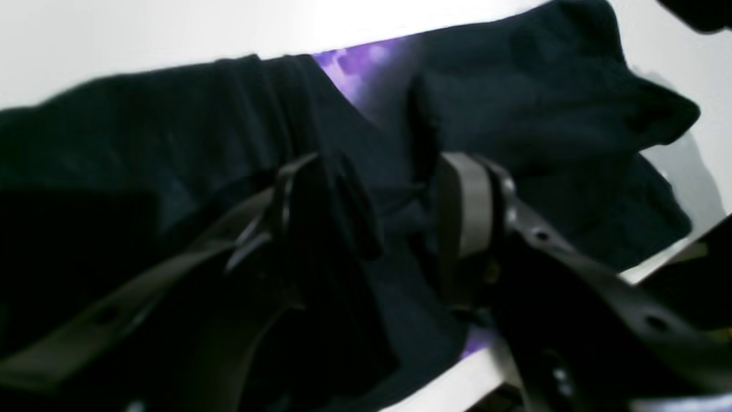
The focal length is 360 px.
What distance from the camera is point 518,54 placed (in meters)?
0.262

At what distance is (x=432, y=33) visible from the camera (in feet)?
0.787

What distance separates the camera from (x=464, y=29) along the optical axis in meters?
0.248

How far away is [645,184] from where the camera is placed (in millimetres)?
288

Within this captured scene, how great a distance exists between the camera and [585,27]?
28.3 centimetres

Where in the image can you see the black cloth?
(544,85)

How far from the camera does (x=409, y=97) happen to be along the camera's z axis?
227mm

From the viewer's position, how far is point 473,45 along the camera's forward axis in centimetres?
24.9
